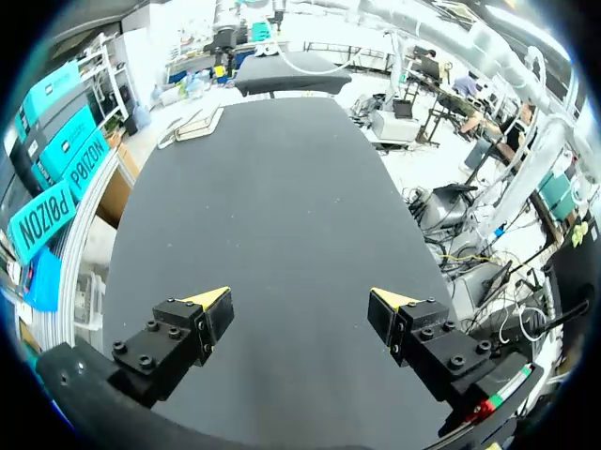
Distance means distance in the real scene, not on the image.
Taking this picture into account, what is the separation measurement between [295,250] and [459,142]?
10.910 feet

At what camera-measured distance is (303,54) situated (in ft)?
4.633

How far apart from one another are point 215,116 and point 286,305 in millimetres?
656

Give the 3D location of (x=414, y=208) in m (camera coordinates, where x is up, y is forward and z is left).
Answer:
(0.095, 1.138, -0.742)

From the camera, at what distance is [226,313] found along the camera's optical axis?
99mm

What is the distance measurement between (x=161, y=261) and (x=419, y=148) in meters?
2.413

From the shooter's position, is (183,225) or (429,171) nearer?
(183,225)

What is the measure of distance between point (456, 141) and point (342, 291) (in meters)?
3.261

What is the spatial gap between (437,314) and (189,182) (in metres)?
0.503

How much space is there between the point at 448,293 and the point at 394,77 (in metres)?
2.102

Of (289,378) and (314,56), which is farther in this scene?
(314,56)

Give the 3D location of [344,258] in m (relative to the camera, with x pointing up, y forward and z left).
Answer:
(-0.059, 0.322, -0.073)

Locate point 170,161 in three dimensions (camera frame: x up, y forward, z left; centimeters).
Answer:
(18.0, 47.1, 37.8)

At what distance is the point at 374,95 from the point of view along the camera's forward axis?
185.3cm

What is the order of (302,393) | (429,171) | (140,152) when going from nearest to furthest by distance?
(302,393), (429,171), (140,152)

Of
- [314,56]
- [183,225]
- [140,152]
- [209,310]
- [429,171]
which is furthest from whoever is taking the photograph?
[140,152]

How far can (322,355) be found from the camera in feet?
0.774

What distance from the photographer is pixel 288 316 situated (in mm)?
269

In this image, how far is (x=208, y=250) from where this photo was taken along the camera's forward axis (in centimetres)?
32.5

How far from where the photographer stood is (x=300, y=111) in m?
0.612

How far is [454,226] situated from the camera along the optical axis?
0.939 meters

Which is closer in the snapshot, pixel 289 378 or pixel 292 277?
pixel 289 378

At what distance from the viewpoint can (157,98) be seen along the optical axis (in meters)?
2.604
